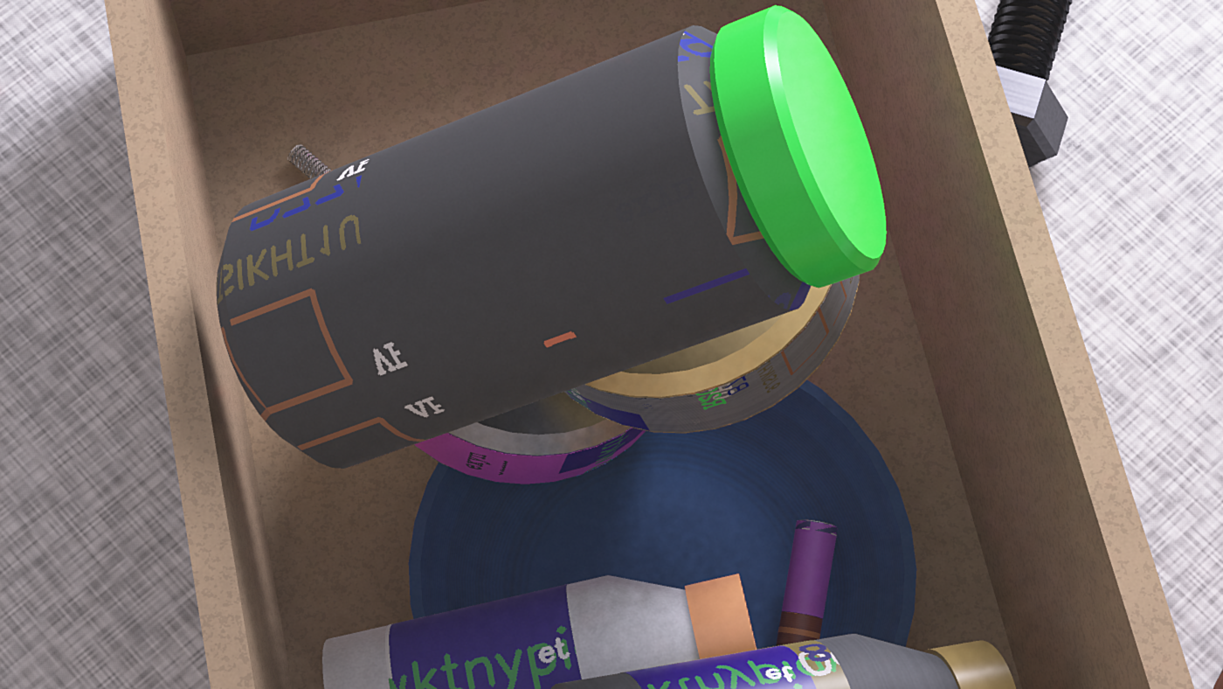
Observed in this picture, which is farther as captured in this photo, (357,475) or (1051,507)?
(357,475)

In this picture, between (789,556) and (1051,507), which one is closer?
(1051,507)

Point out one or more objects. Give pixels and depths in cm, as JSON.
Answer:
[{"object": "jar", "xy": [551, 240], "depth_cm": 52.0}]

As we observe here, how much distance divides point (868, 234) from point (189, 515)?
0.157 metres

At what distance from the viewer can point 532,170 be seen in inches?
20.59

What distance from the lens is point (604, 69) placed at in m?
0.532

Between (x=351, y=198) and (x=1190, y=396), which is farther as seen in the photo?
(x=1190, y=396)

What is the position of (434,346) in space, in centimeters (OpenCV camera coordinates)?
(-3.7, 0.0, 53.5)

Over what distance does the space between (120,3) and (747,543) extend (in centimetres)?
21.0

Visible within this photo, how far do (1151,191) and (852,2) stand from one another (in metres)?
0.101

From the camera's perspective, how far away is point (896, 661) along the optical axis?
22.41 inches

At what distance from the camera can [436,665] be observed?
588 mm

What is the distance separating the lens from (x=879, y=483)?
2.141ft

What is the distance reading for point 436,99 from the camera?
28.56 inches

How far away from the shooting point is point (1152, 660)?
0.535 metres

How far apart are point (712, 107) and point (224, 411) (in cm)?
15.8

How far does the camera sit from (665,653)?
0.587m

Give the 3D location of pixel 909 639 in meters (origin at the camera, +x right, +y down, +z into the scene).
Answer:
(0.077, 0.076, 0.659)
